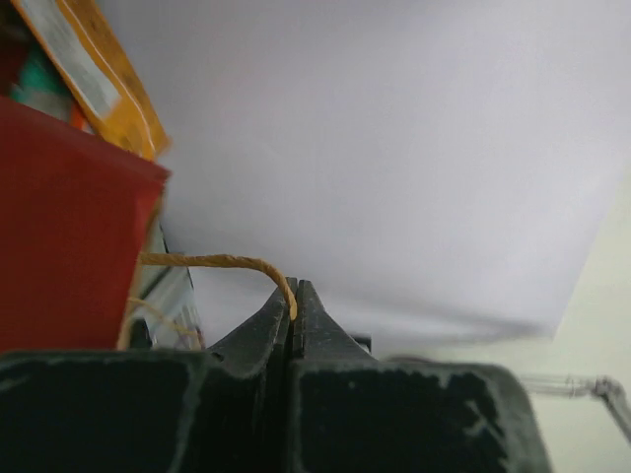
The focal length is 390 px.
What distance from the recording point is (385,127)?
0.66 metres

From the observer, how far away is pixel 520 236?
2.397 feet

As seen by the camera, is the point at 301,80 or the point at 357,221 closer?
the point at 301,80

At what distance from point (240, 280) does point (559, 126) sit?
2.203ft

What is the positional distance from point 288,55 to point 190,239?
1.379ft

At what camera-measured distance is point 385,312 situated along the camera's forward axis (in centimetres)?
85.3

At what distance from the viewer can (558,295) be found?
789 millimetres

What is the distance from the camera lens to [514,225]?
720mm

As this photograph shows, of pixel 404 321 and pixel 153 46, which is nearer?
pixel 153 46

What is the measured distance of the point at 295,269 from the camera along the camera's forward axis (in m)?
0.82

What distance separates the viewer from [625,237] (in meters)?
0.71

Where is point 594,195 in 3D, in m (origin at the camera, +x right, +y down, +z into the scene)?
(0.495, -0.077, 0.677)

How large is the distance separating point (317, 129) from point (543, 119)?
1.223 feet

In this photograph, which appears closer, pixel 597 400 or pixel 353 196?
pixel 353 196

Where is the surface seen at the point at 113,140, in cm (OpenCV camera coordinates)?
(-22.9, -11.3, 43.8)

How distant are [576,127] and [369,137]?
1.105 ft

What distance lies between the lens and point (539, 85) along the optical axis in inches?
23.66
